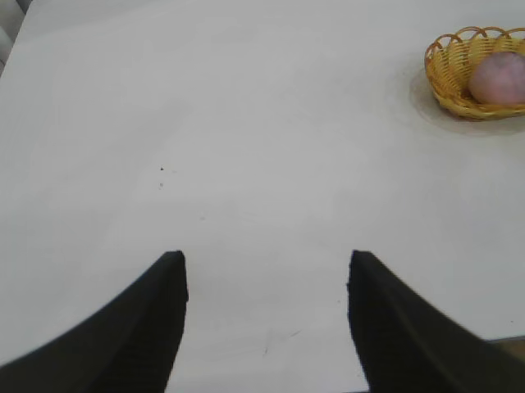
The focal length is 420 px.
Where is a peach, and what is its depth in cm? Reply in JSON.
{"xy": [497, 80], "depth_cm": 43.2}
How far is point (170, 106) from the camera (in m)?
0.482
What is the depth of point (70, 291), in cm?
35.7
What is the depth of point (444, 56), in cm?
47.6
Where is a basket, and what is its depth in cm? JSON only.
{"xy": [449, 69], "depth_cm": 47.5}
